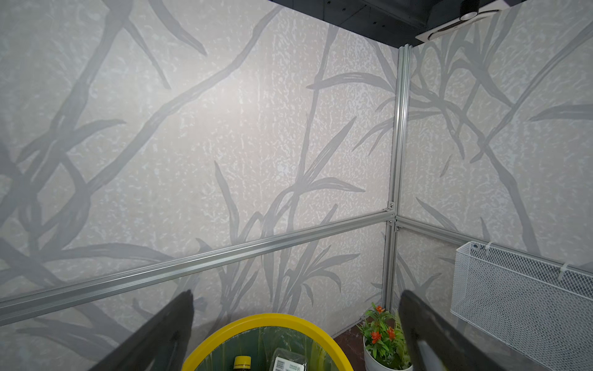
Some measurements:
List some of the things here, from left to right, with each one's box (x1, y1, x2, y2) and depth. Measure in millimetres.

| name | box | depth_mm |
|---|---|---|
| green bin yellow rim | [182, 313, 353, 371] | 399 |
| potted plant | [358, 303, 413, 371] | 533 |

